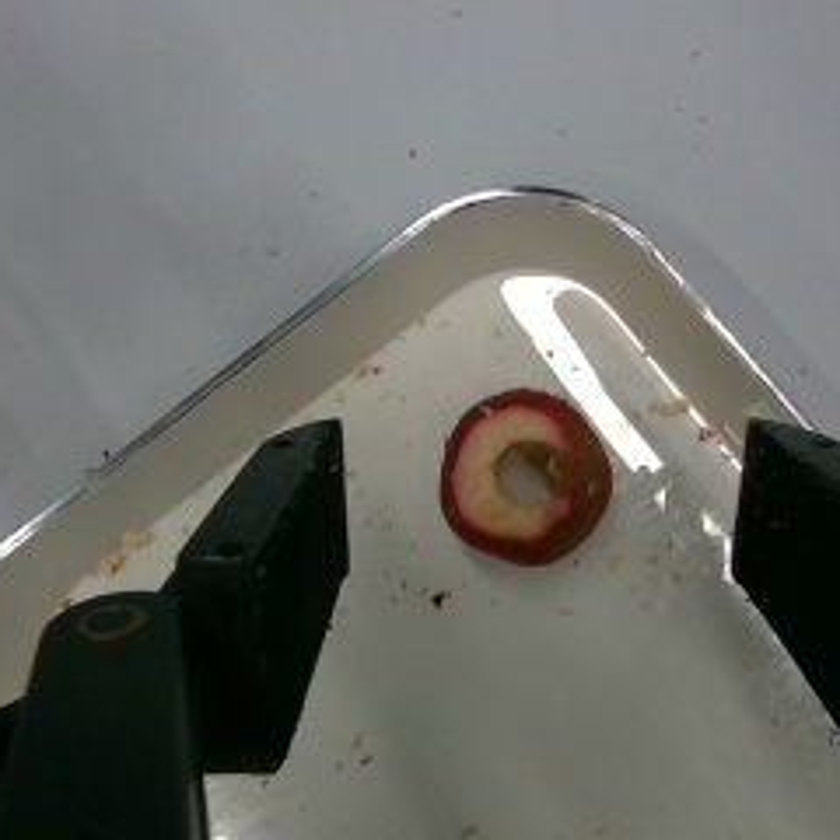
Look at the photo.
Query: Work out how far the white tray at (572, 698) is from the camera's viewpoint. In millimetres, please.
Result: 134 mm
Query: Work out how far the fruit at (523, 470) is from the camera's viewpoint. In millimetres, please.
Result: 124 mm
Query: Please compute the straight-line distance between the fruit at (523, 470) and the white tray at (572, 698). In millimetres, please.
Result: 43 mm
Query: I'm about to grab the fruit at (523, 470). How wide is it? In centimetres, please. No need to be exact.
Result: 3 cm
